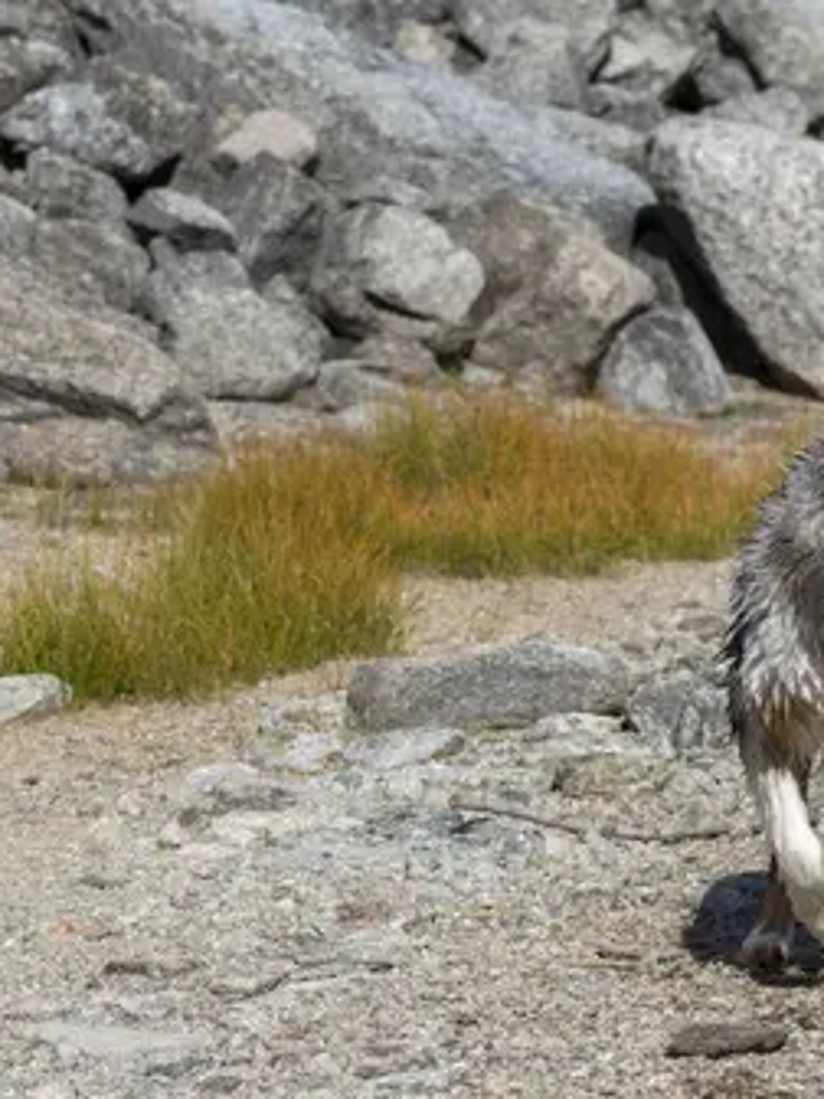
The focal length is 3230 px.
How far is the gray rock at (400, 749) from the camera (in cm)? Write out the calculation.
Edges: (350, 756), (464, 740)
Real size: about 37.4 cm
Apparent size = sqrt((464 - 350)^2 + (756 - 740)^2) = 115 px
Distance = focal length * real size / apparent size = 3230 * 37.4 / 115 = 1050.5 cm
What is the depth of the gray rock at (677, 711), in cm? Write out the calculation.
Edges: (625, 712), (728, 713)
Real size: about 34.5 cm
Apparent size = sqrt((728 - 625)^2 + (713 - 712)^2) = 103 px
Distance = focal length * real size / apparent size = 3230 * 34.5 / 103 = 1081.9 cm
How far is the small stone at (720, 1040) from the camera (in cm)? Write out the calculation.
Edges: (666, 1043), (789, 1039)
Real size: about 29.5 cm
Apparent size = sqrt((789 - 666)^2 + (1043 - 1039)^2) = 123 px
Distance = focal length * real size / apparent size = 3230 * 29.5 / 123 = 774.7 cm
